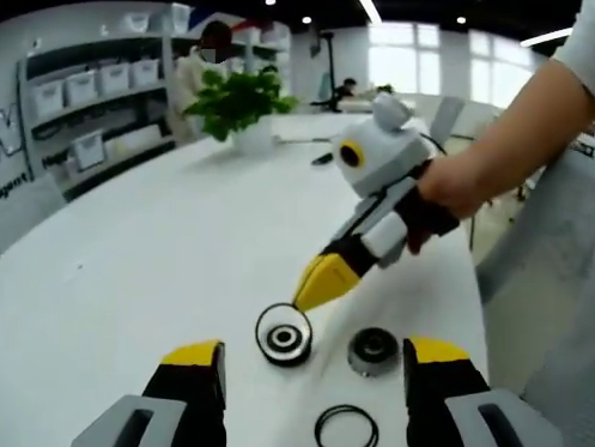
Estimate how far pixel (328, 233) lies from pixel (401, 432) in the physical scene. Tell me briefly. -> The distance is about 11.1 inches.
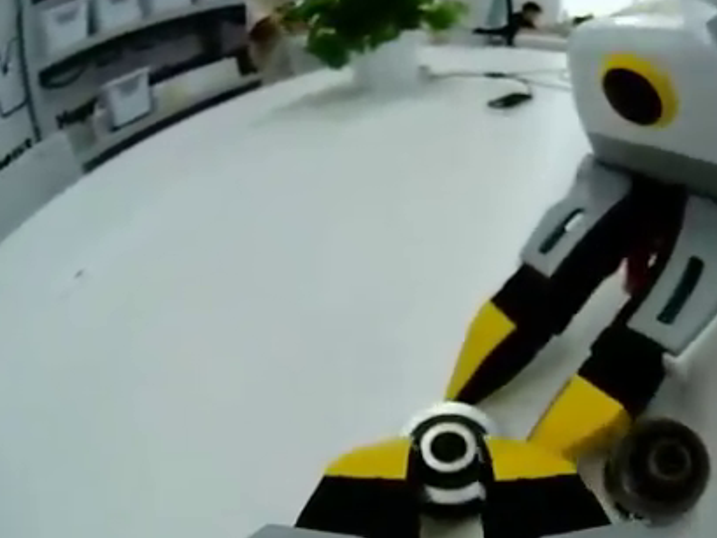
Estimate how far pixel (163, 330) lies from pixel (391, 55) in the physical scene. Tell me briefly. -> The distance is about 25.5 inches.
